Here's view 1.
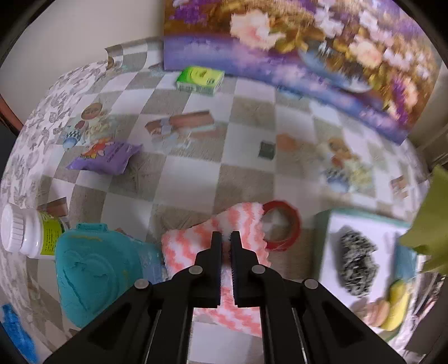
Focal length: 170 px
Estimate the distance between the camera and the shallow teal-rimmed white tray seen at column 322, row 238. 161mm.
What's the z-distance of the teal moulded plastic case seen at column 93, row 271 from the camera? 77mm.
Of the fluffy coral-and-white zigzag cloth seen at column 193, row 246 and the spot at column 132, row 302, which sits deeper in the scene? The fluffy coral-and-white zigzag cloth seen at column 193, row 246.
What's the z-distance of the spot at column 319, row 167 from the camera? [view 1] 213mm.
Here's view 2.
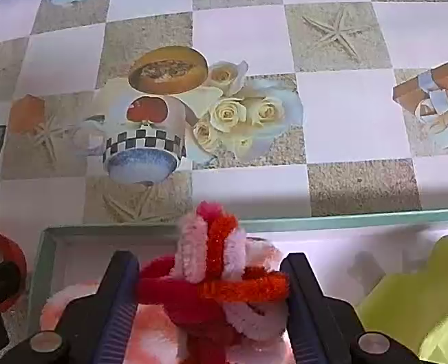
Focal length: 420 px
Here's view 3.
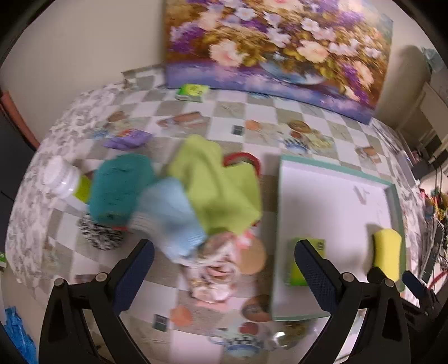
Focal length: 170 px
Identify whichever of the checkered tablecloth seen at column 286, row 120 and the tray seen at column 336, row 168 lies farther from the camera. The checkered tablecloth.
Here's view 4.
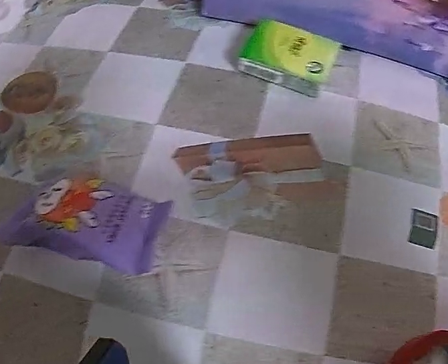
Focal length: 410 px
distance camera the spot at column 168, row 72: 307mm.
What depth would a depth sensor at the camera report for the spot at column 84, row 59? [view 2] 288mm.
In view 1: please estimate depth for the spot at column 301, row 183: 204mm.
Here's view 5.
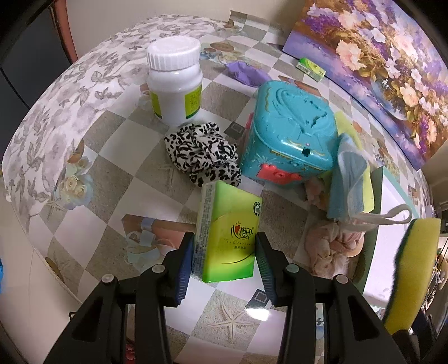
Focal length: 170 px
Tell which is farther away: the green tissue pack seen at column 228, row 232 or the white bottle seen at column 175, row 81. The white bottle.
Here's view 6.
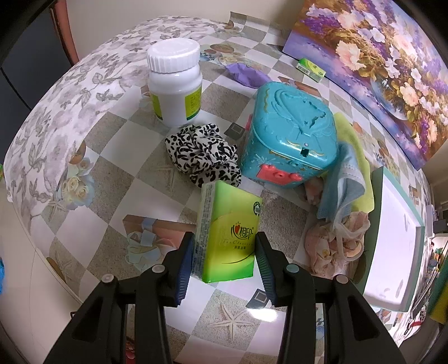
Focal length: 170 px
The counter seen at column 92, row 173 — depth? 171mm.
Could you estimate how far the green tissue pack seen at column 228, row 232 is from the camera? 106mm.
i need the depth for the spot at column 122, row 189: 171mm.
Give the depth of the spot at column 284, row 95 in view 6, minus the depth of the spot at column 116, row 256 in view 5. -24mm.
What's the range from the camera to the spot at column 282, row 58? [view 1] 212mm.
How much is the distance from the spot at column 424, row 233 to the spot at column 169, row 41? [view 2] 211mm.
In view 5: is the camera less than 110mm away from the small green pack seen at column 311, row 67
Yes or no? No.
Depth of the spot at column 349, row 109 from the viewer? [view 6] 279mm.
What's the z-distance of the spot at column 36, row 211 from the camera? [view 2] 251mm.
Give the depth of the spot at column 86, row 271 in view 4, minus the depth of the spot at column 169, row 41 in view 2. -54mm.
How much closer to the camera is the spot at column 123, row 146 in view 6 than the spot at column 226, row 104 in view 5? 35mm.
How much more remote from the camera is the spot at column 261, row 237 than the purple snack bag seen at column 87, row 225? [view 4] 34mm.
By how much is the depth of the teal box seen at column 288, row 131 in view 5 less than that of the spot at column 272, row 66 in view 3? 199mm.
